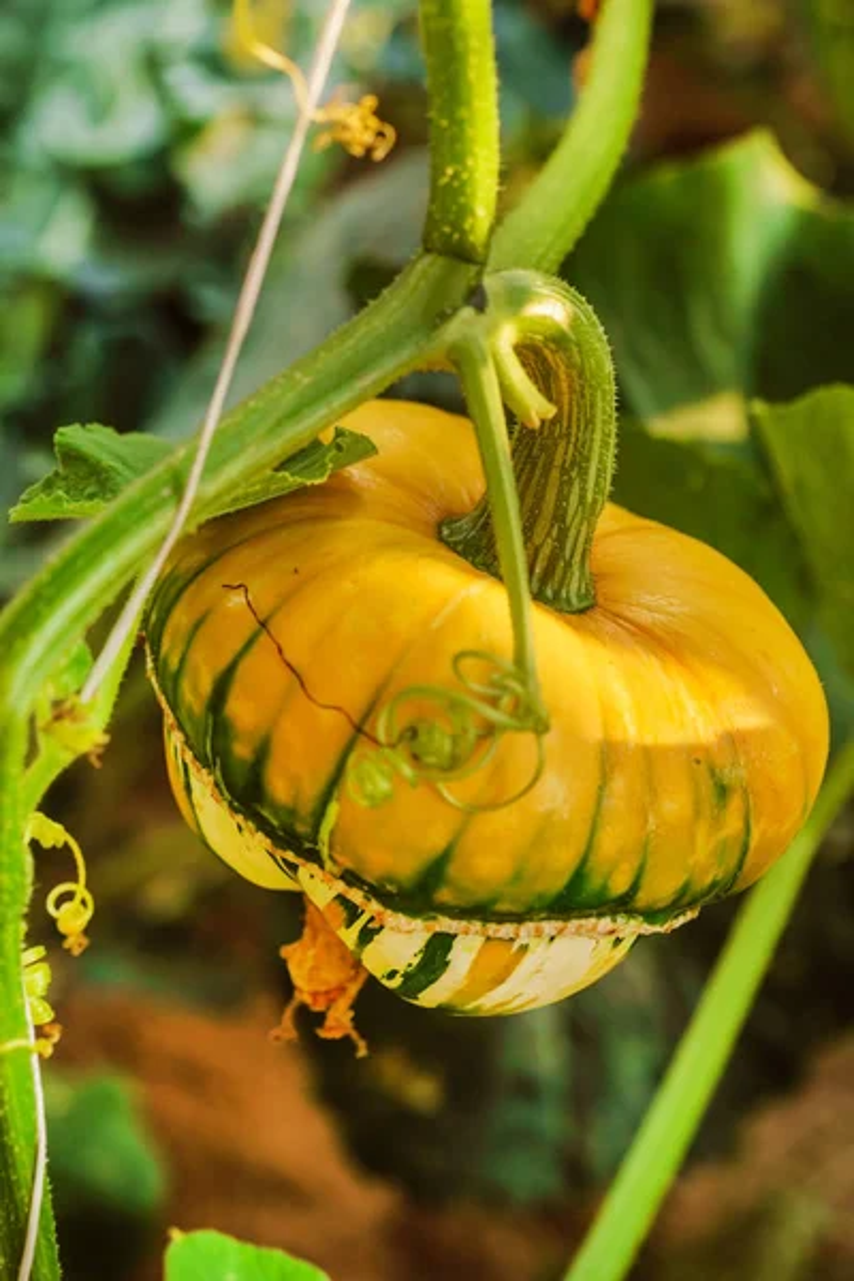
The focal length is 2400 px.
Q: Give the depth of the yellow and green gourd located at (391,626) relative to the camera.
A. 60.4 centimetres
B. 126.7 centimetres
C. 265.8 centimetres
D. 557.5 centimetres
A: A
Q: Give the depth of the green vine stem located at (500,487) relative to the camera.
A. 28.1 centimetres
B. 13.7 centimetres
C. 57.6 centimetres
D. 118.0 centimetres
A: C
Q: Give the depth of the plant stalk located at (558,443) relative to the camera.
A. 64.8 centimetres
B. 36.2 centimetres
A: A
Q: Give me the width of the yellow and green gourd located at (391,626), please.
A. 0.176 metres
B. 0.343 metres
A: A
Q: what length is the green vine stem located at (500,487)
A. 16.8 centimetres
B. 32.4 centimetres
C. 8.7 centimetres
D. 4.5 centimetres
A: C
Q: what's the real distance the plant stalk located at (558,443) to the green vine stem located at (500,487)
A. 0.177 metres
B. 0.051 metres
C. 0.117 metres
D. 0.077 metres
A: D
